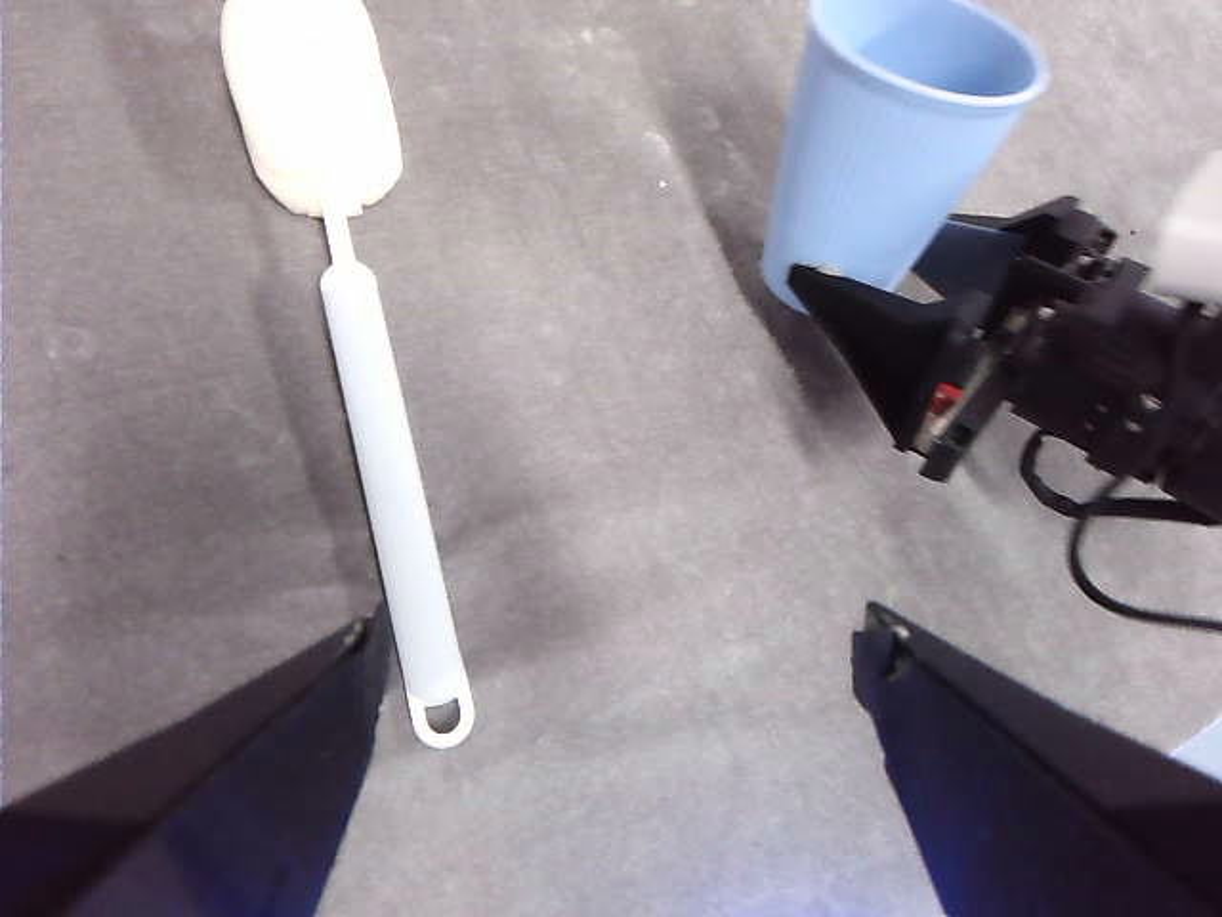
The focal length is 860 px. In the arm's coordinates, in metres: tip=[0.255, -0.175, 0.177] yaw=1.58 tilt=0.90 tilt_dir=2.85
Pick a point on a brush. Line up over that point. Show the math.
Brush: at (392, 476)
Where the gripper would land: (441, 782)
Gap right in the image ≈ -0.029 m
Gap up in the image ≈ 0.092 m
Image right, in the arm's axes = (cos(yaw), sin(yaw)) = (cos(1.58), sin(1.58)) = (-0.009, 1.000)
Image up, in the arm's axes = (-sin(yaw), cos(yaw)) = (-1.000, -0.009)
Move = gap right × image right + gap up × image up = -0.029 × (-0.009, 1.000) + 0.092 × (-1.000, -0.009) = (-0.092, -0.030) m
Target = tip + move = (0.255, -0.175) + (-0.092, -0.030) = (0.163, -0.205) m
Length of the move = √((-0.092)² + (-0.030)²) = 0.097 m
Lined up before moving (within 0.02 m)? 0.097 ≥ 0.02, so no
